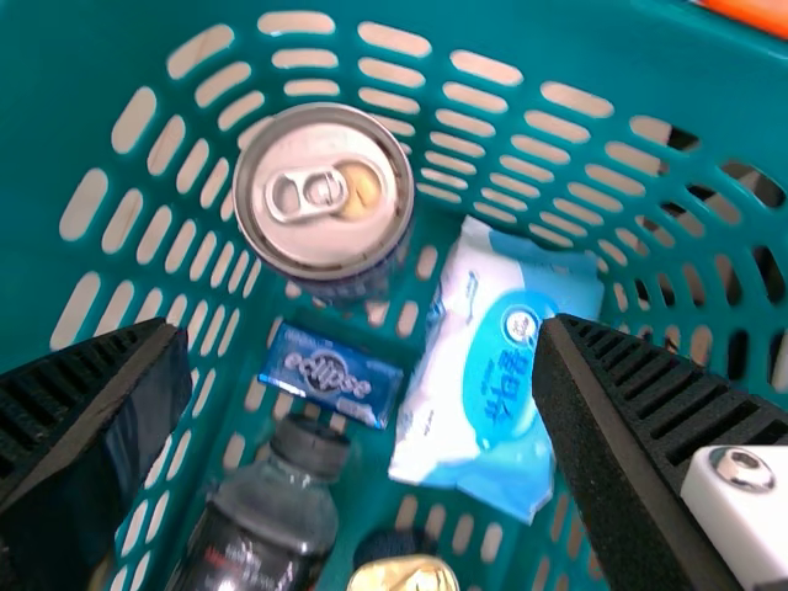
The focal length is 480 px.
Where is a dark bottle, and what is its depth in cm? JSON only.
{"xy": [264, 536], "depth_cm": 21.7}
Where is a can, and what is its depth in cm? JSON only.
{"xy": [324, 177], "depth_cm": 14.5}
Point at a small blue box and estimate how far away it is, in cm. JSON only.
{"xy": [324, 372], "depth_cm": 26.8}
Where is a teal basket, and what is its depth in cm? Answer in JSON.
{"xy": [534, 111], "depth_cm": 18.5}
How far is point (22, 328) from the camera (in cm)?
13.2
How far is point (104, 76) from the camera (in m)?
0.130
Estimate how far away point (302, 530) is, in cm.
22.4
